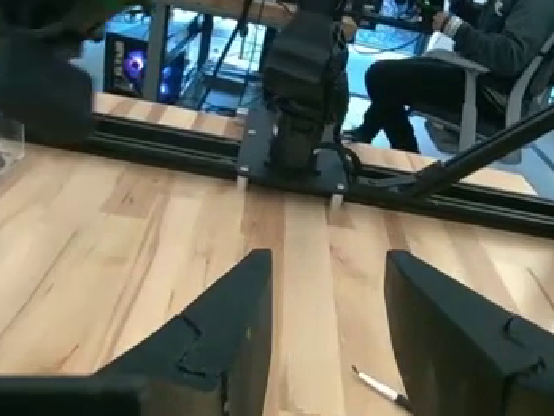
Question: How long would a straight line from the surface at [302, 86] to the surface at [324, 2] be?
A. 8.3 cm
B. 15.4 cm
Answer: A.

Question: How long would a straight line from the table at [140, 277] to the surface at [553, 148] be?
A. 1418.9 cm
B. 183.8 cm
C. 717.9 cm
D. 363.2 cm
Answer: D.

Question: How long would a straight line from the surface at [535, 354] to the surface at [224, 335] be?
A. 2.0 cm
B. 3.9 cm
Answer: B.

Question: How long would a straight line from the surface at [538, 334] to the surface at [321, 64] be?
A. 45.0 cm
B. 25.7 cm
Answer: A.

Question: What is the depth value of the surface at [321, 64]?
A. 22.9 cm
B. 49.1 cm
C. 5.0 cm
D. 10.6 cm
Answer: B.

